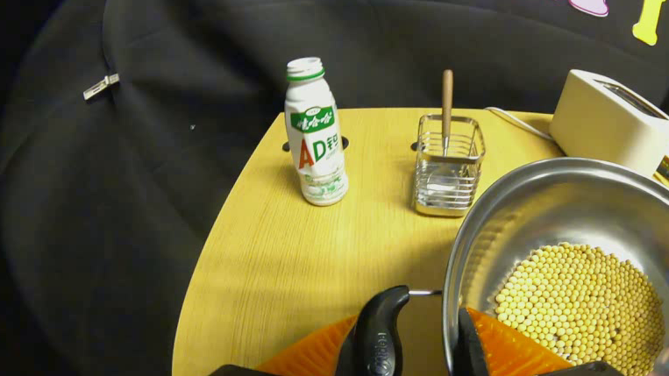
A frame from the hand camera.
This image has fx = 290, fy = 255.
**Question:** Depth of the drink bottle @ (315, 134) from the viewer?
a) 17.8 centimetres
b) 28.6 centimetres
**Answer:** b) 28.6 centimetres

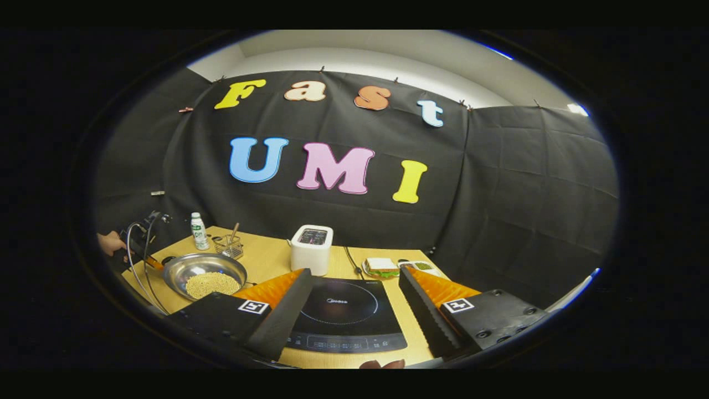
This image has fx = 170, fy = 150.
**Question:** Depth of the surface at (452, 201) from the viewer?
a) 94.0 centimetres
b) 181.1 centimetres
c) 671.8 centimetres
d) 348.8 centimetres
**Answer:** a) 94.0 centimetres

